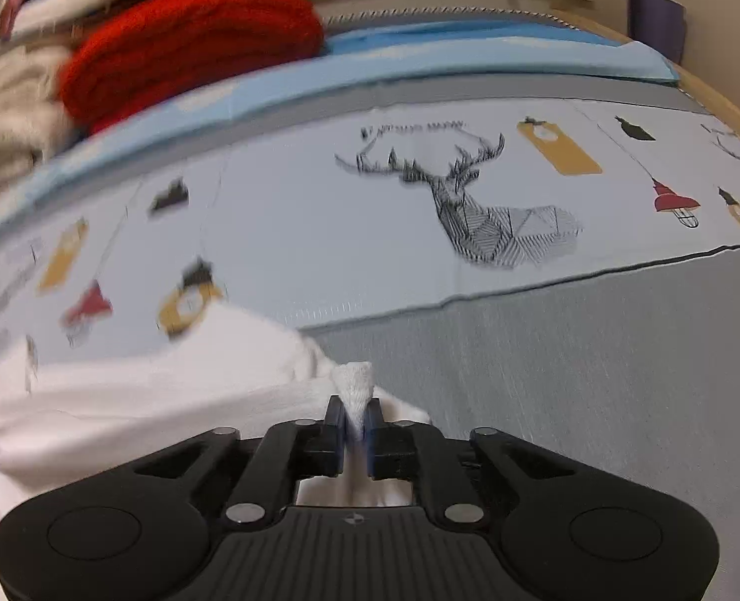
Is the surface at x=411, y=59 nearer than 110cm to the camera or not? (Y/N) Y.
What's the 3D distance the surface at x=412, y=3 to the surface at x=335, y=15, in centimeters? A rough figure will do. Approx. 25cm.
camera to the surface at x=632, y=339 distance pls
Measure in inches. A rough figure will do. Approx. 8in.
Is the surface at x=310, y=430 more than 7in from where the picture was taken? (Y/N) N.
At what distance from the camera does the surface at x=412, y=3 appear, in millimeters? Approx. 894mm.
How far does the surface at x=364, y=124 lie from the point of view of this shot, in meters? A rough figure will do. Approx. 0.42m.
